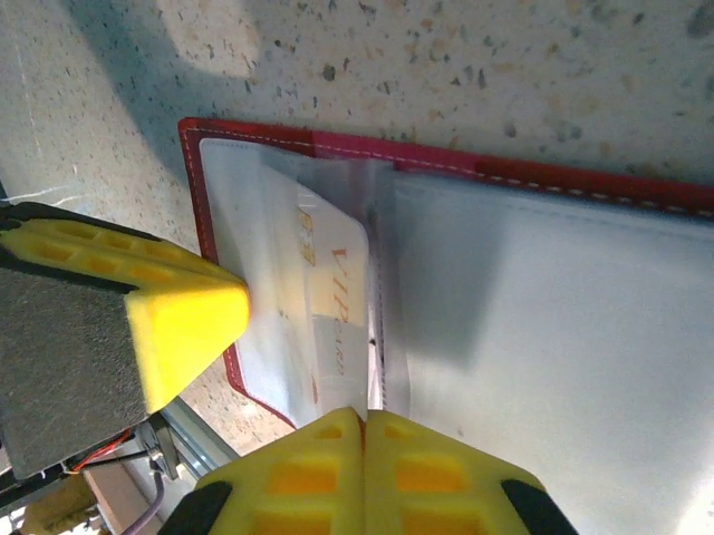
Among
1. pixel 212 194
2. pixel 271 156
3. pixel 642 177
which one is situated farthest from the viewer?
pixel 212 194

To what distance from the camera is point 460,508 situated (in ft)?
0.187

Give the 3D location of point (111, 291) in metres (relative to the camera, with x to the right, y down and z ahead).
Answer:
(-0.057, 0.004, 0.100)

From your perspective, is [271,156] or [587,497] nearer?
[587,497]

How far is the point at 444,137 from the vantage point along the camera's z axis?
7.7 centimetres

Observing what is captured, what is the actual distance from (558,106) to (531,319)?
0.113 feet

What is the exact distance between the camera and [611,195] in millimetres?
61

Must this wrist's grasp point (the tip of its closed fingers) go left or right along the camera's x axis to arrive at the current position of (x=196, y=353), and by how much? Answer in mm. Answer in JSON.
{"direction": "left", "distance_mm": 46}

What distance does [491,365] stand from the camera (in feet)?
0.277

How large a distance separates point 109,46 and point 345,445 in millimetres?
167

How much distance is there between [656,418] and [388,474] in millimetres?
43

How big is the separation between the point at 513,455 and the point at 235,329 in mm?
84

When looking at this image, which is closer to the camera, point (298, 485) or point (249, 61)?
point (298, 485)

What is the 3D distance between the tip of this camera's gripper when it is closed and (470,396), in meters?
0.024

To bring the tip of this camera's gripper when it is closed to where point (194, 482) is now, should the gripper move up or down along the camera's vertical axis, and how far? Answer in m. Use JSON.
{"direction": "down", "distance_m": 0.138}

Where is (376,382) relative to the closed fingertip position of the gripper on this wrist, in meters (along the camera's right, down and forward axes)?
(0.003, -0.009, 0.007)

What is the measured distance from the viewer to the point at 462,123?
0.074 metres

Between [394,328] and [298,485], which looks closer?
[298,485]

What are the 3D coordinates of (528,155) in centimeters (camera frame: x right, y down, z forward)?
(2.6, -1.8, 6.8)

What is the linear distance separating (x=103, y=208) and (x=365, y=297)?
21.6 cm

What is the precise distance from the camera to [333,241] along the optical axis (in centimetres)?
9.2

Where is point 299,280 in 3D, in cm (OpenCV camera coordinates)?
(-1.5, 0.2, 11.1)

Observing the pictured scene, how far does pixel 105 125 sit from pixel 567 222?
0.201 m

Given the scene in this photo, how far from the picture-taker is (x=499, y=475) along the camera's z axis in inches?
2.50

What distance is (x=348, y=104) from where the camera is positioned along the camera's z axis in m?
0.090

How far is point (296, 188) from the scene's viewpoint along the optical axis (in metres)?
0.100

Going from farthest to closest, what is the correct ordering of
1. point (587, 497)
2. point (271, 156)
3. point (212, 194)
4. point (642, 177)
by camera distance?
point (212, 194) > point (271, 156) > point (587, 497) > point (642, 177)
